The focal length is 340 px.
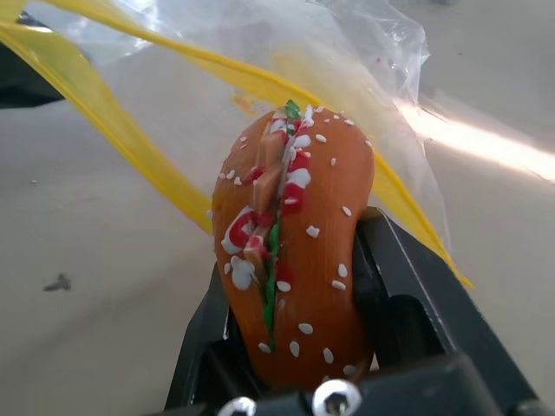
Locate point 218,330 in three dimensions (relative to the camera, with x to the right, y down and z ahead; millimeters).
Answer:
(-10, 23, 63)

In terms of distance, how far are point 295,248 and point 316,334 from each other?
1.6 cm

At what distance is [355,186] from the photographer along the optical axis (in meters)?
0.071

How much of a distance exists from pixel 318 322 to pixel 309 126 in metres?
0.040

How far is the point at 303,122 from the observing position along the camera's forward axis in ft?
0.249

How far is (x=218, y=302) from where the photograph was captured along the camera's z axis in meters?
0.070

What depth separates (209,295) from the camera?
72 millimetres

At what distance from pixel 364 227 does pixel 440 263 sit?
0.052 feet

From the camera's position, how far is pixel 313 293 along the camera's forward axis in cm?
6.1

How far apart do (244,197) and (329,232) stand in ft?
0.060

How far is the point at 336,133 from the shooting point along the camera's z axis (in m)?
0.075

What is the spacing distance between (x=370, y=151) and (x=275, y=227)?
0.112ft

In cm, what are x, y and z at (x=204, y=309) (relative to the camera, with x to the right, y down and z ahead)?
(-1.4, 2.1, 7.0)

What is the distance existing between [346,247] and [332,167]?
0.052 ft

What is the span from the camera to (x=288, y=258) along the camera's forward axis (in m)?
0.062

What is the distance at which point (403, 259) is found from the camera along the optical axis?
63 mm

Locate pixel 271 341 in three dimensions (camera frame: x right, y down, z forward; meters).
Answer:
(0.000, 0.024, 0.062)

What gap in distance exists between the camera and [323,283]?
6.1 cm
